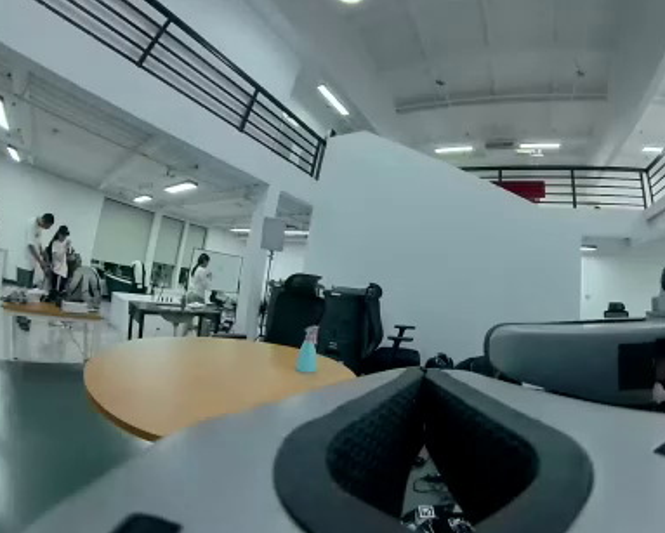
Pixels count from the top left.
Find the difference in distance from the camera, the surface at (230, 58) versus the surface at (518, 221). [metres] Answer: Around 0.51 metres deeper.
